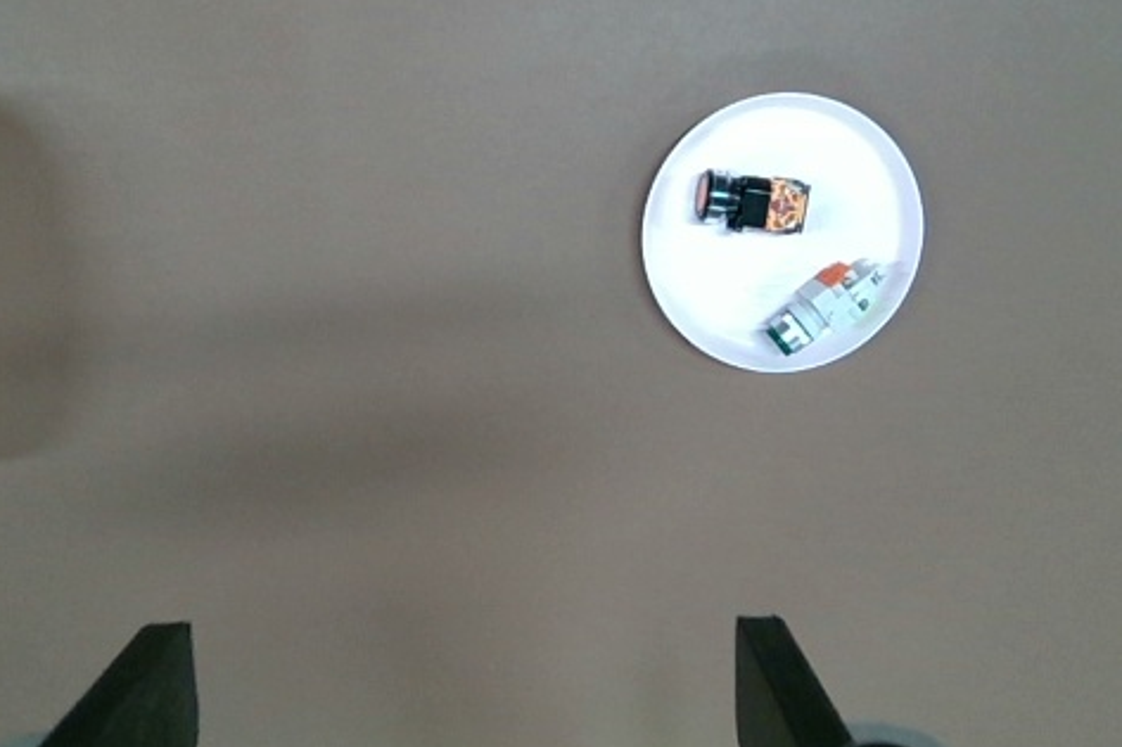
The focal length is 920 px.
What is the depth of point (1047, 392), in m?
0.636
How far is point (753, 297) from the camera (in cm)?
62.6
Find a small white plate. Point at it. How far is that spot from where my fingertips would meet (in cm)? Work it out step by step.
Where the fingertips would meet: at (464, 636), depth ≈ 16.4 cm
Small white plate: at (722, 281), depth ≈ 62.4 cm
Ahead = object depth − fingertip depth = 62.4 − 16.4 = 46.0 cm
Right of the fingertips ≈ 14.5 cm
Down from the fingertips ≈ -7.4 cm
Straight-line distance = √(ahead² + right² + down²) = √(46.0² + 14.5² + (-7.4)²) = 48.8 cm
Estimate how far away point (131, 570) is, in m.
0.671
